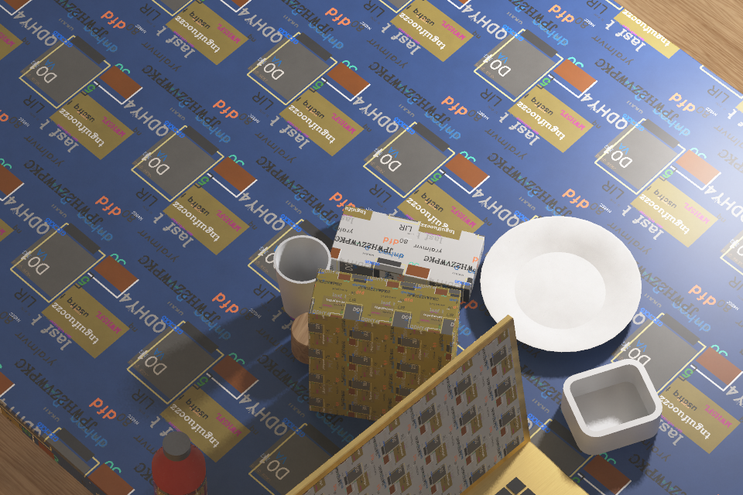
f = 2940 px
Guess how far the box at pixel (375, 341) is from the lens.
3.19 metres
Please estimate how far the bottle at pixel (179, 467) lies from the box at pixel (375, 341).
0.25 metres
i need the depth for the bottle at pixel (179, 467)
3.15 metres
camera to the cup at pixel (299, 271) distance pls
3.40 metres
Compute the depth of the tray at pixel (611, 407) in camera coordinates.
3.34 metres
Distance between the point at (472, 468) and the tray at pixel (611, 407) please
0.20 metres
